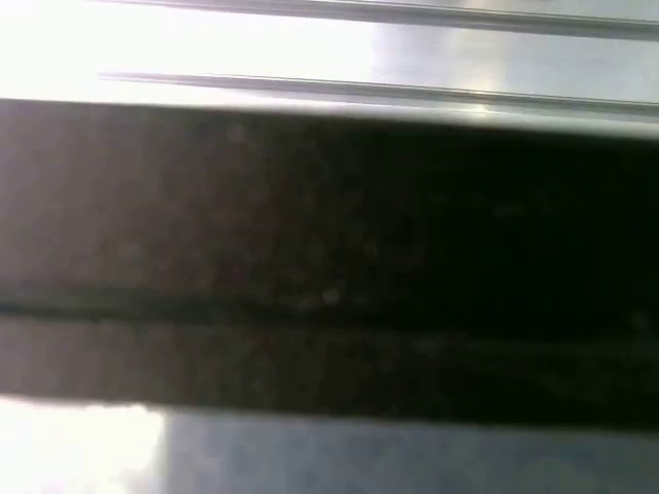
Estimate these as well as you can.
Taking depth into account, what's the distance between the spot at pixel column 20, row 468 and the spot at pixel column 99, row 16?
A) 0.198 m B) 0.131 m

A) 0.198 m

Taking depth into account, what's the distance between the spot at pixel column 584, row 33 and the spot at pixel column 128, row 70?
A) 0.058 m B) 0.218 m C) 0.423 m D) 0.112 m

B) 0.218 m

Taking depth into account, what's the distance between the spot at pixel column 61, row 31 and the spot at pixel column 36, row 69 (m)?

0.021 m.

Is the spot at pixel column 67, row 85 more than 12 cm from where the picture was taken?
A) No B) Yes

B) Yes

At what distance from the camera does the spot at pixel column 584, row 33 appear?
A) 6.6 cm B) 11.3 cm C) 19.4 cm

C) 19.4 cm

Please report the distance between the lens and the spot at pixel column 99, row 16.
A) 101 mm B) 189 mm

B) 189 mm

